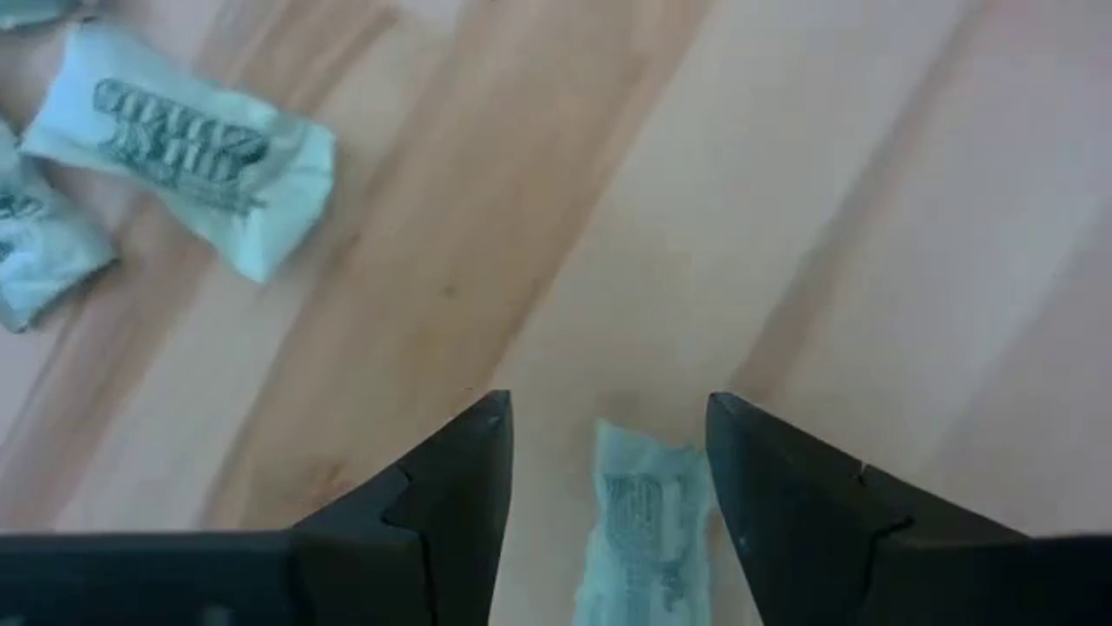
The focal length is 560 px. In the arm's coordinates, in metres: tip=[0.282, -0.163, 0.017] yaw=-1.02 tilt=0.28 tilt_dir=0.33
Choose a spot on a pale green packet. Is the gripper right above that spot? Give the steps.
Pale green packet: at (56, 246)
Spot straight below the gripper: (603, 399)
Error right in the image ≈ -0.116 m
Error up in the image ≈ 0.035 m
Image right, in the arm's axes = (cos(yaw), sin(yaw)) = (cos(-1.02), sin(-1.02)) = (0.523, -0.852)
Image up, in the arm's axes = (-sin(yaw), cos(yaw)) = (0.852, 0.523)
Move = error right · image right + error up · image up = -0.116 · (0.523, -0.852) + 0.035 · (0.852, 0.523) = (-0.031, 0.117) m
Target = tip + move = (0.282, -0.163) + (-0.031, 0.117) = (0.251, -0.046) m
Length of the move = √((-0.031)² + 0.117²) = 0.121 m
Lined up (within 0.02 m)? 0.121 ≥ 0.02, so no
